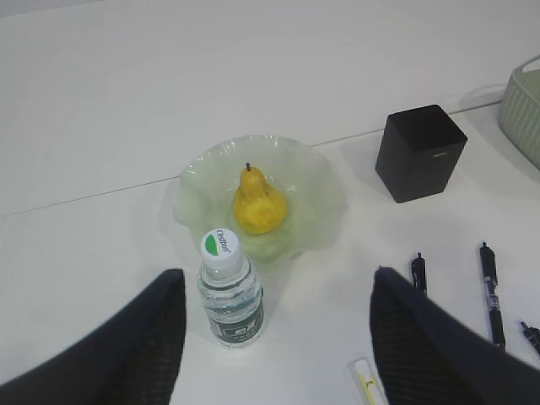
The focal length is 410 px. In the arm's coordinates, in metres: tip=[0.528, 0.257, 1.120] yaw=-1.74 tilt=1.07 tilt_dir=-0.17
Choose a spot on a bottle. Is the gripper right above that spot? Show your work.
Bottle: pixel (229, 289)
Spot straight below the gripper: below the picture
Gap right in the picture ≈ -0.037 m
Gap up in the picture ≈ 0.113 m
Picture right, in the arm's axes = (cos(yaw), sin(yaw)) = (cos(-1.74), sin(-1.74)) = (-0.168, -0.986)
Picture up, in the arm's axes = (-sin(yaw), cos(yaw)) = (0.986, -0.168)
Move = gap right × picture right + gap up × picture up = -0.037 × (-0.168, -0.986) + 0.113 × (0.986, -0.168) = (0.118, 0.017) m
New position = tip + move = (0.528, 0.257) + (0.118, 0.017) = (0.646, 0.274) m
Length of the move = √(0.118² + 0.017²) = 0.119 m
Lined up (within 0.02 m)? 0.119 ≥ 0.02, so no
